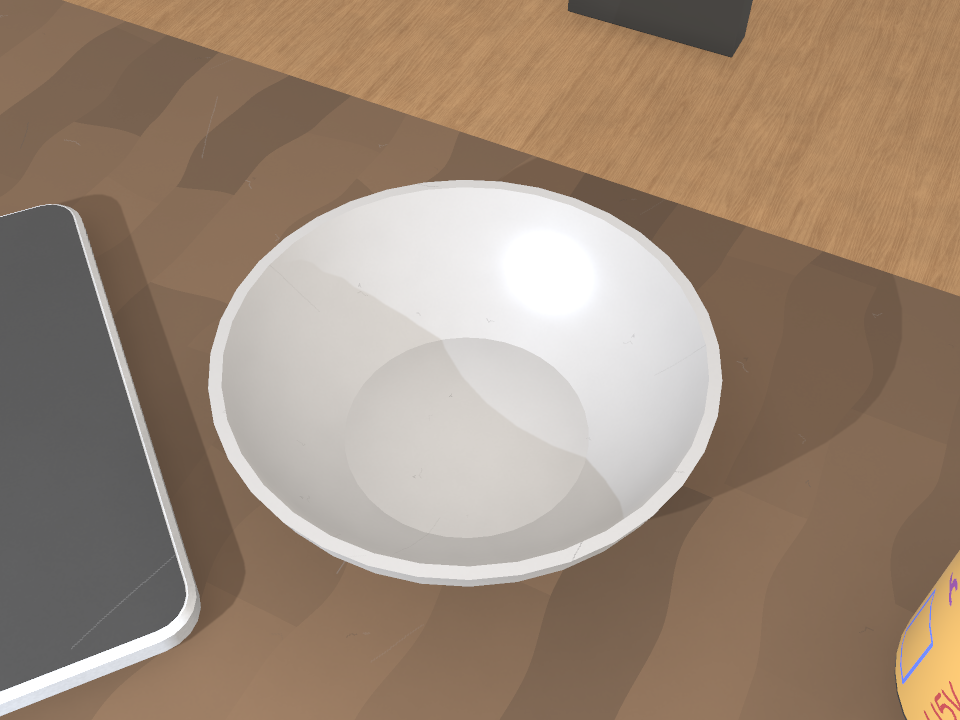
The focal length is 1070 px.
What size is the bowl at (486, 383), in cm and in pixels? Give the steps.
Actual size ≈ 11.7 cm
Endpoints: (210, 366), (719, 398)
Apparent size = sqrt((719 - 210)^2 + (398 - 366)^2) = 510 px
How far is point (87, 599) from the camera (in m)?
0.24
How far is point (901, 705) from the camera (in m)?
0.23
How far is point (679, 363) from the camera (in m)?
0.26
